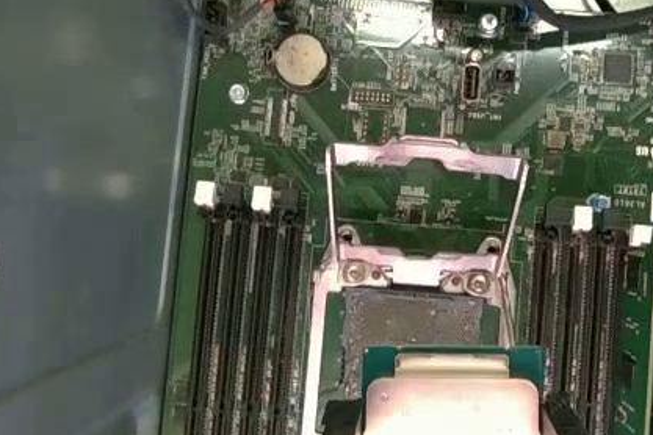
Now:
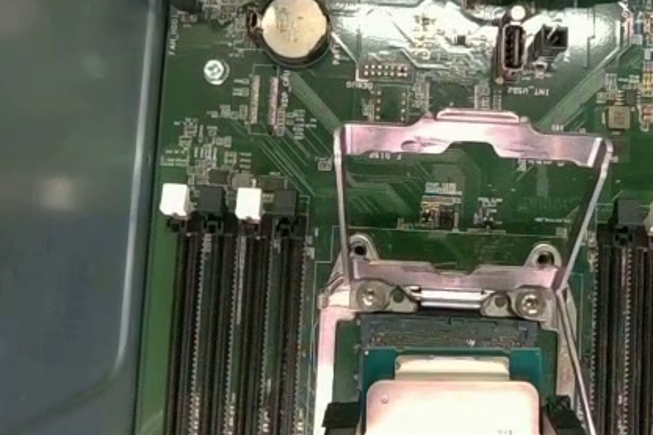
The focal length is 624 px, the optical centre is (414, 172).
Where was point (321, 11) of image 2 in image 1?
[323, 49]
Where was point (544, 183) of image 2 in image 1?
[494, 189]
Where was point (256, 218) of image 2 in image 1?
[267, 210]
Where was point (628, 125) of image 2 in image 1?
[563, 146]
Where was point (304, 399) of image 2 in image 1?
[300, 352]
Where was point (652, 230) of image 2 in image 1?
[574, 229]
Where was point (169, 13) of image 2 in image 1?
[204, 46]
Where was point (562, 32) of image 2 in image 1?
[511, 71]
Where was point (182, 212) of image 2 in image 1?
[210, 203]
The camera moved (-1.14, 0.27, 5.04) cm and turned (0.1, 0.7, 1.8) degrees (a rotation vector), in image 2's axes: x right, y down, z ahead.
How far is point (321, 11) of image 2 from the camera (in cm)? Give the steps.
Match in image 1: (323, 49)
Lens distortion: small
Without the rotation = (323, 49) rotated by (-0.1, -0.7, -1.8) degrees = (311, 53)
Disparity in y = 53 - 11 = 42 px
Pixels from centre = 53 - 172 = -119 px
Depth = (focal length · move down - pixels from centre · move ahead) / disparity = (624 · 0.27 - (-119) · 5.04) / 42 = (168.48 - (-599.76)) / 42 = 768.24 / 42 = 18.3 cm
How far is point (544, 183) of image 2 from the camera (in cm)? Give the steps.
Match in image 1: (494, 189)
Lens distortion: small
Without the rotation = (494, 189) rotated by (-0.1, -0.7, -1.8) degrees = (487, 188)
Disparity in x = 487 - 544 = -57 px
Pixels from centre = 487 - 414 = 73 px
Depth = (focal length · move right - pixels from centre · move ahead) / disparity = (624 · (-1.14) - 73 · 5.04) / (-57) = (-711.36 - 367.92) / (-57) = -1079.28 / (-57) = 18.9 cm
